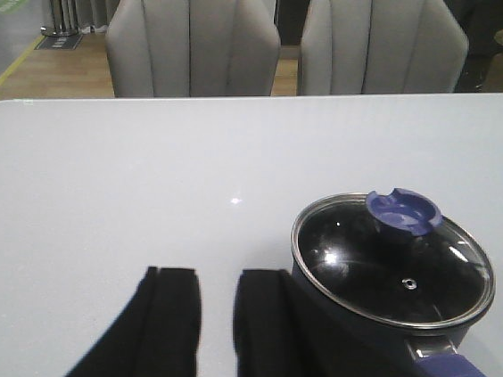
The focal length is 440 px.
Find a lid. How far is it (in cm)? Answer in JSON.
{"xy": [390, 258], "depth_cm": 37.3}
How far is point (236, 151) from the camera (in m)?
0.725
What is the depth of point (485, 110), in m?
0.902
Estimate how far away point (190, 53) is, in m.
1.280
